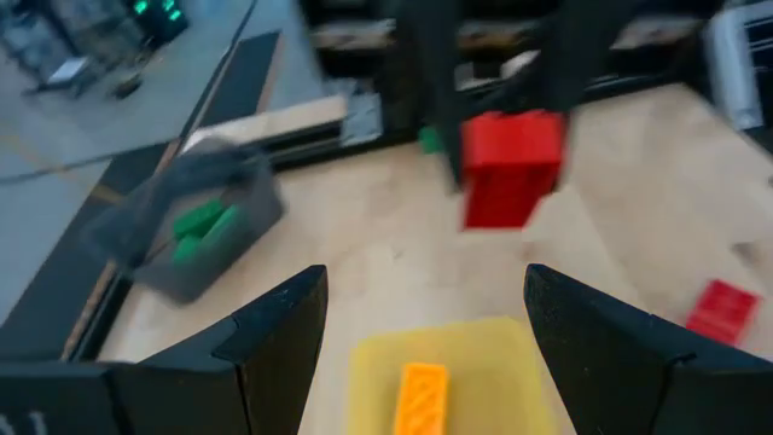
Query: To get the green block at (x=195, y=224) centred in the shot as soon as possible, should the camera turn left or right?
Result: Left
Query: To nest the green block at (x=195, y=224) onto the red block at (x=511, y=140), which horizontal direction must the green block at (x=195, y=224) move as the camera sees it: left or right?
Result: Right
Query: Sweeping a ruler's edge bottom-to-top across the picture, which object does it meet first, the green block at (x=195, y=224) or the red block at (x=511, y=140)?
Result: The green block
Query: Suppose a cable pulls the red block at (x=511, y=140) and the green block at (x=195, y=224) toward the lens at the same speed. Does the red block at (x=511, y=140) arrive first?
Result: Yes
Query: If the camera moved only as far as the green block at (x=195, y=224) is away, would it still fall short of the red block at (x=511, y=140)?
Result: No
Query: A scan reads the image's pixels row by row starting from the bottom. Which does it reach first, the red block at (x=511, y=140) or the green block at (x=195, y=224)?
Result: The green block
